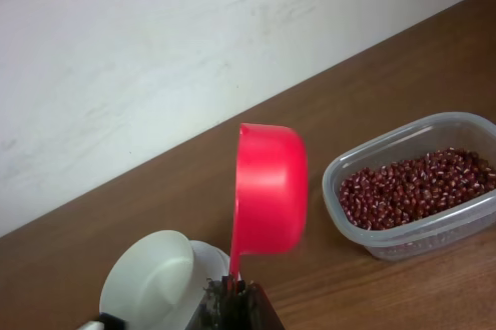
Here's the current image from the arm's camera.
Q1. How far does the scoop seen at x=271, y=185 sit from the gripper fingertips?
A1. 3.5 centimetres.

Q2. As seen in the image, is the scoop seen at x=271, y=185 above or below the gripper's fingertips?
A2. Above.

